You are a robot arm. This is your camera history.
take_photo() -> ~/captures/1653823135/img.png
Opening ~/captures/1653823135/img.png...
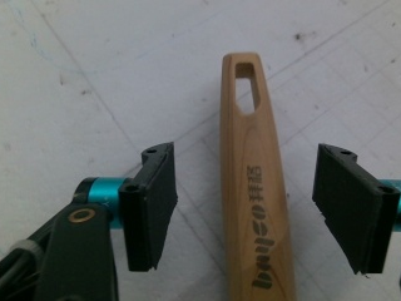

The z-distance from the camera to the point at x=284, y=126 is 13 centimetres.
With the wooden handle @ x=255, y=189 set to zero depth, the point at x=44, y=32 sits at 6 centimetres.
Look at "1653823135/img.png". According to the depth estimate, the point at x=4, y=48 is 15 centimetres from the camera.
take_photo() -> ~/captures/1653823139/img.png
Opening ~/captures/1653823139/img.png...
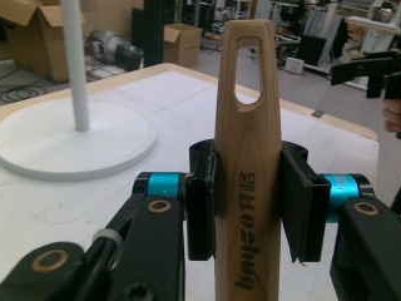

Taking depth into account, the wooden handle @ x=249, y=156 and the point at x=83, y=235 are 24 centimetres apart.
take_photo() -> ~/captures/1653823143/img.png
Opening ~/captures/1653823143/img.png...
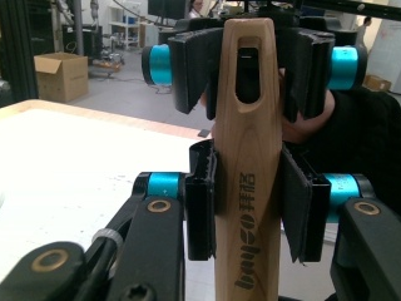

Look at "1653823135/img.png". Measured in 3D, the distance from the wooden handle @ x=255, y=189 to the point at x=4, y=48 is 15 centimetres.
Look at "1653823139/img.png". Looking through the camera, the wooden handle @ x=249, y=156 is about 8 centimetres away.
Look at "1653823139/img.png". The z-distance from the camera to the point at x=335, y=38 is 349 centimetres.
